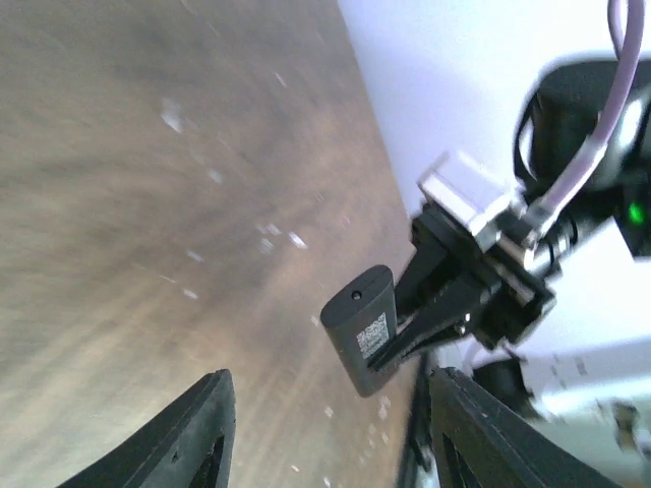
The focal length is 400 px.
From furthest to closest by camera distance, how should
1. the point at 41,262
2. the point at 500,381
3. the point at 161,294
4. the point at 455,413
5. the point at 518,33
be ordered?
the point at 518,33, the point at 500,381, the point at 161,294, the point at 41,262, the point at 455,413

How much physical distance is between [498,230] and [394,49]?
58.6 cm

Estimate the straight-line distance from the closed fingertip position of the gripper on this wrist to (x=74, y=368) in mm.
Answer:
127

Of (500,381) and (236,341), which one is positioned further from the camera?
(500,381)

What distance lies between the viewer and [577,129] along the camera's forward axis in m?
0.216

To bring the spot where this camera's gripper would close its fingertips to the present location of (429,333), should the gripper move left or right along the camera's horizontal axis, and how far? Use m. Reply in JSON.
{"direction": "right", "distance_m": 0.057}

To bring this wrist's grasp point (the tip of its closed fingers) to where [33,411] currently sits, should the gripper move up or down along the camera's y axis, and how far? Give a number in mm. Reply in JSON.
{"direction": "down", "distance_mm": 26}

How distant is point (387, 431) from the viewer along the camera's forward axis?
1.440ft

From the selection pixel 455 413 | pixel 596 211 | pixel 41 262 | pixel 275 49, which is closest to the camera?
pixel 455 413

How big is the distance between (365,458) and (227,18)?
1.359 ft

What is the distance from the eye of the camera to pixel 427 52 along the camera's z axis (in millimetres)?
668

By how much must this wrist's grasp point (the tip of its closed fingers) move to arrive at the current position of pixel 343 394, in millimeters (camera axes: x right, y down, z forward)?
(12, 101, 272)

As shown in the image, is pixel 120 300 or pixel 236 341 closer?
pixel 120 300

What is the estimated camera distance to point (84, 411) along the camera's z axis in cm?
16.3

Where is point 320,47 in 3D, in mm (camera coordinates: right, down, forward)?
(-12, -264, 523)

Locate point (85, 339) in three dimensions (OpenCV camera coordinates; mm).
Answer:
(-105, 39, 170)

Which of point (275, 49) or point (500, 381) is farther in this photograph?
point (500, 381)

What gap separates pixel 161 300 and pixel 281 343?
11.2 cm

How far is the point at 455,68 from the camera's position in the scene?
26.22 inches

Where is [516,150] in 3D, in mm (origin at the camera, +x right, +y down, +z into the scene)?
(127, -66, 270)

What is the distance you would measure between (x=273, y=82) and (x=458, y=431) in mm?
368

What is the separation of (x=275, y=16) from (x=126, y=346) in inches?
14.60

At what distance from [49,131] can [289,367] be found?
212mm

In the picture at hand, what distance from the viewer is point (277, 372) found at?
0.285m

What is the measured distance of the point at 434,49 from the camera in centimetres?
66.3

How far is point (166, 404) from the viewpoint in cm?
19.8

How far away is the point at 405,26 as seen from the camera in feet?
2.174
